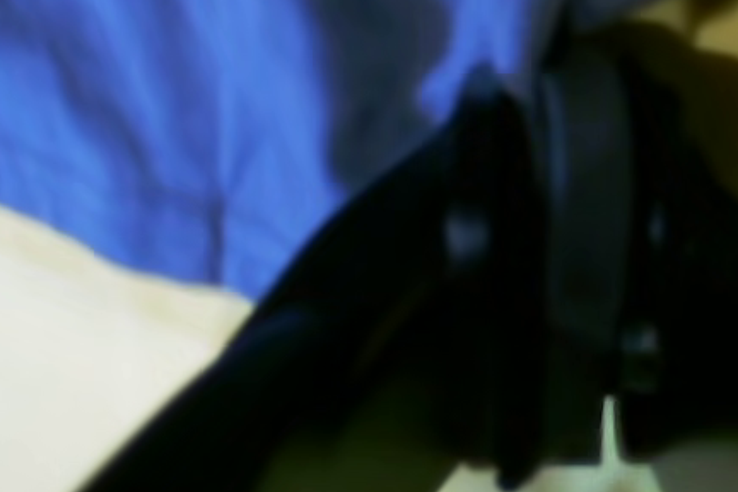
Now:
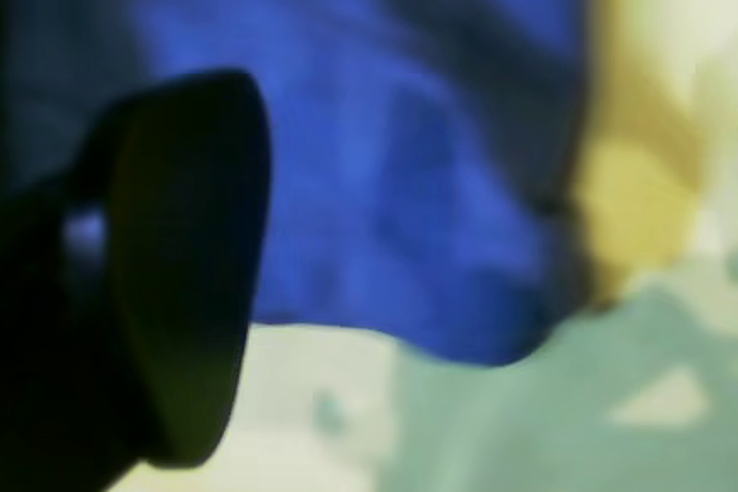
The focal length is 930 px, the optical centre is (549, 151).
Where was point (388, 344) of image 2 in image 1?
hidden
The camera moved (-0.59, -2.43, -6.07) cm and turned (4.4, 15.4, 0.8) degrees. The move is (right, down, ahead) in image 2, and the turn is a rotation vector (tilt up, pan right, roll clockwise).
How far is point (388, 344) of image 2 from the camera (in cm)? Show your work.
Same point in image 1: hidden, so can't triangulate
Depth by eye ≈ 18.9 cm
